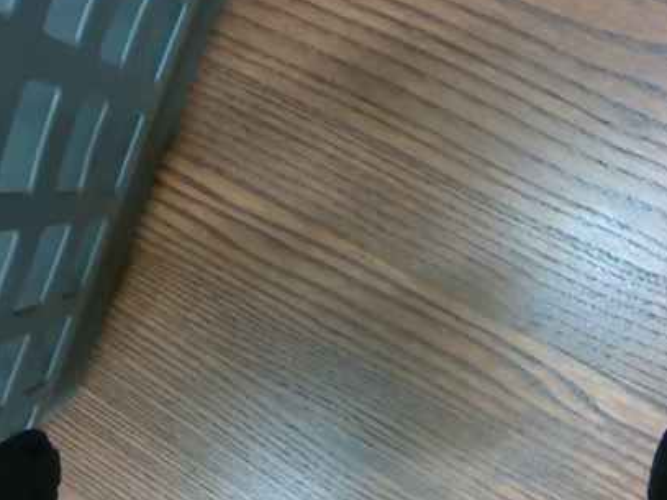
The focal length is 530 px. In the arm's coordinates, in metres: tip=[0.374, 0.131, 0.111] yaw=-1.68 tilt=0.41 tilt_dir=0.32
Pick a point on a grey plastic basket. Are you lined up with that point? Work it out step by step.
Grey plastic basket: at (0, 82)
Where the gripper would land: (390, 335)
Error right in the picture ≈ -0.072 m
Error up in the picture ≈ 0.071 m
Picture right, in the arm's axes = (cos(yaw), sin(yaw)) = (cos(-1.68), sin(-1.68)) = (-0.109, -0.994)
Picture up, in the arm's axes = (-sin(yaw), cos(yaw)) = (0.994, -0.109)
Move = error right * picture right + error up * picture up = -0.072 * (-0.109, -0.994) + 0.071 * (0.994, -0.109) = (0.078, 0.064) m
Goal = tip + move = (0.374, 0.131) + (0.078, 0.064) = (0.452, 0.195) m
Distance to move = sqrt(0.078^2 + 0.064^2) = 0.101 m
Lined up (within 0.02 m)? 0.101 >= 0.02, so no
